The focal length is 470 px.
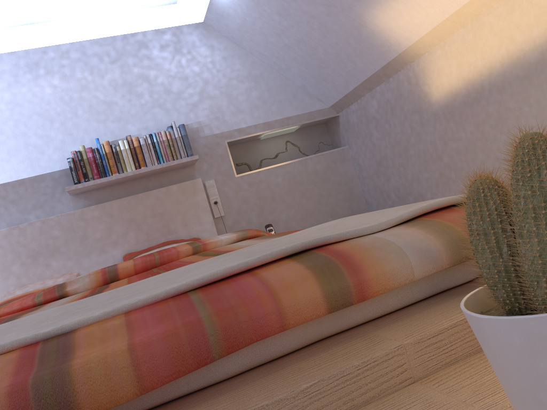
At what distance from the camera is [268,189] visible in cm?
378

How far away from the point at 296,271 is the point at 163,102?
123 inches

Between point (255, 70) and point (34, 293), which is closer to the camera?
point (34, 293)

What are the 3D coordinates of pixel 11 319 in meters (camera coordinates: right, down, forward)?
(-0.75, 0.33, 1.35)

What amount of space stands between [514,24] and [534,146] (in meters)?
2.20

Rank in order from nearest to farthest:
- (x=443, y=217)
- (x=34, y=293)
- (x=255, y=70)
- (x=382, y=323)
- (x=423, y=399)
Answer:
1. (x=423, y=399)
2. (x=382, y=323)
3. (x=443, y=217)
4. (x=34, y=293)
5. (x=255, y=70)

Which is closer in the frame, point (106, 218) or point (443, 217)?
point (443, 217)

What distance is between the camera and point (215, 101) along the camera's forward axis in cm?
373

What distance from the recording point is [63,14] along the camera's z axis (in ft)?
11.2

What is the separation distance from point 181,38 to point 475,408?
366 centimetres

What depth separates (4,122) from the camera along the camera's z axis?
328cm

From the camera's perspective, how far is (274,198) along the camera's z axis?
3787 mm

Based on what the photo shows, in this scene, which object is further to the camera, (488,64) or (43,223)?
(43,223)

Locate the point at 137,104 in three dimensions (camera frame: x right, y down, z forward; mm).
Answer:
(-1024, -752, 3555)

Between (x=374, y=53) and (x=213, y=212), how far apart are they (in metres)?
1.62

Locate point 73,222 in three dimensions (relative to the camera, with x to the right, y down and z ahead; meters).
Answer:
(-1.37, 0.12, 3.25)

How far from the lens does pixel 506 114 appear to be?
2.41m

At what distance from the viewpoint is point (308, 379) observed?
0.60m

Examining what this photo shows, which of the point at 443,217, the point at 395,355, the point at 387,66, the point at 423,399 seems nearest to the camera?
the point at 423,399

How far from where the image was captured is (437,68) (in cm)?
279

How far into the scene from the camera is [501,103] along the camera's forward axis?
2420 mm

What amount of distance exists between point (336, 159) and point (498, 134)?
162 cm

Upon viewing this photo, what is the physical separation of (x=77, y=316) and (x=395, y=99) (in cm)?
288
